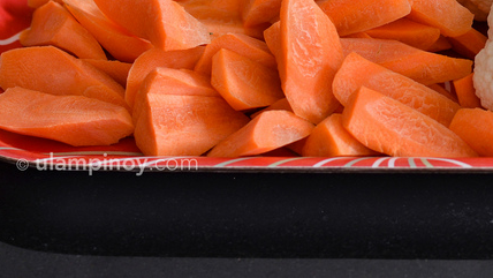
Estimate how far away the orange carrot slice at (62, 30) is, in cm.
76.0
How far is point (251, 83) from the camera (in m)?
0.74
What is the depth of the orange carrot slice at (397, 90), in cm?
74.4
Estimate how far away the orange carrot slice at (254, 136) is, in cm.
72.5
